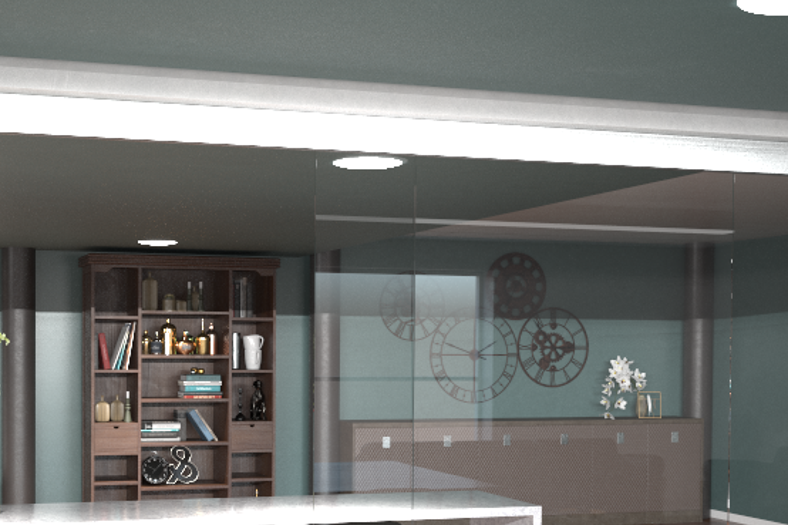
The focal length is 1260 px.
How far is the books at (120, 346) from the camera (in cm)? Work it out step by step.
Edges: (128, 322), (120, 369)
Real size ≈ 33.1 cm
Size in the image = √((128 − 120)² + (369 − 322)²) = 48 px
Depth = focal length × real size / size in the image = 1260 × 33.1 / 48 = 868.9 cm
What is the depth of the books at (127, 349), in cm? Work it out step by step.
Edges: (132, 322), (124, 370)
Real size ≈ 33.4 cm
Size in the image = √((132 − 124)² + (370 − 322)²) = 49 px
Depth = focal length × real size / size in the image = 1260 × 33.4 / 49 = 858.9 cm
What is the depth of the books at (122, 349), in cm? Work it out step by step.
Edges: (127, 323), (119, 370)
Real size ≈ 33.1 cm
Size in the image = √((127 − 119)² + (370 − 323)²) = 48 px
Depth = focal length × real size / size in the image = 1260 × 33.1 / 48 = 868.9 cm
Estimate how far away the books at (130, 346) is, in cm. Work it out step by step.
Edges: (134, 323), (127, 371)
Real size ≈ 33.4 cm
Size in the image = √((134 − 127)² + (371 − 323)²) = 49 px
Depth = focal length × real size / size in the image = 1260 × 33.4 / 49 = 858.9 cm
